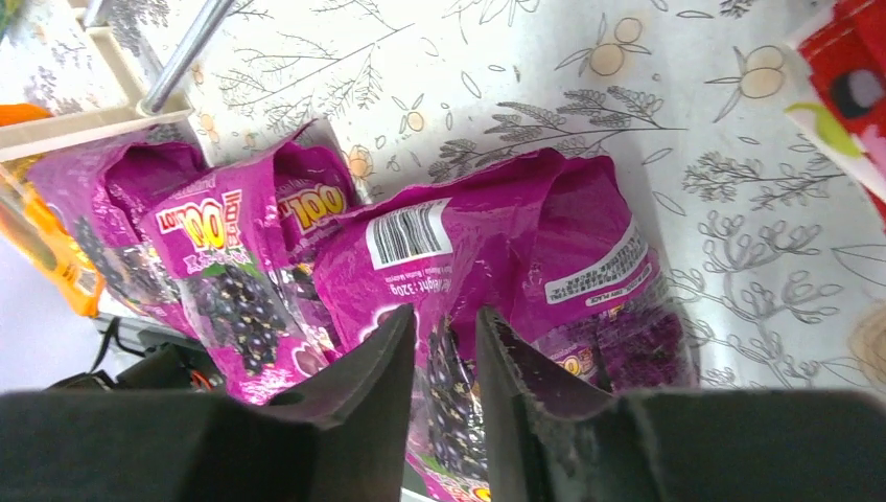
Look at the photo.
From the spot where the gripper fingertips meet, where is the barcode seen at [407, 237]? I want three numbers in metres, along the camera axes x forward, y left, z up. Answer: 0.020, 0.014, 0.025
